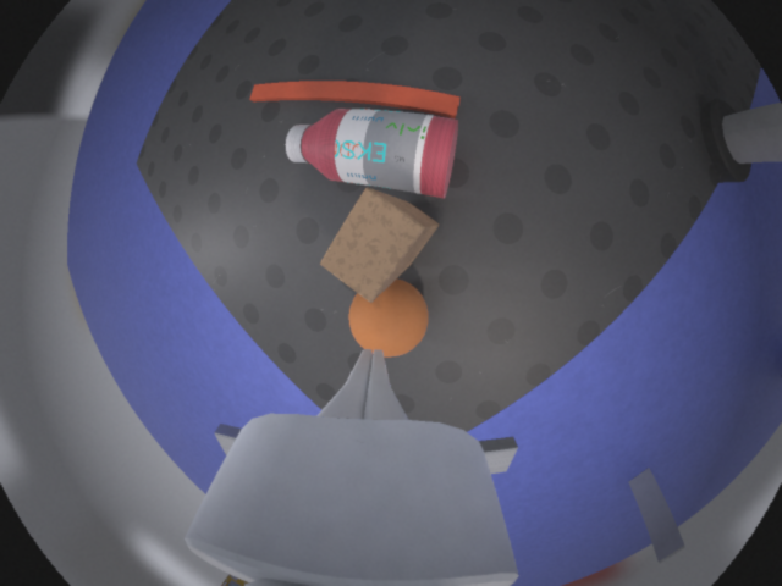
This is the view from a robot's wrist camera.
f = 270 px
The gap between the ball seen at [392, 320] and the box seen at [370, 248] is 6 millimetres.
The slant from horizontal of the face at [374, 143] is 7 degrees.
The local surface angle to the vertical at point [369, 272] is 90 degrees.
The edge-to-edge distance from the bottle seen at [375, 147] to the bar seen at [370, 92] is 17 millimetres.
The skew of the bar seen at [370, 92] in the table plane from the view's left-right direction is 15 degrees.
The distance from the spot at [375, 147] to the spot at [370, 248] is 73 millimetres.
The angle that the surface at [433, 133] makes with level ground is 17 degrees.
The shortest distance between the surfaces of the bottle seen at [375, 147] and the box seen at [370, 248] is 6 millimetres.
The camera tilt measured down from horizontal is 70 degrees.
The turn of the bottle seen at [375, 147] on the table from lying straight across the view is 11 degrees.
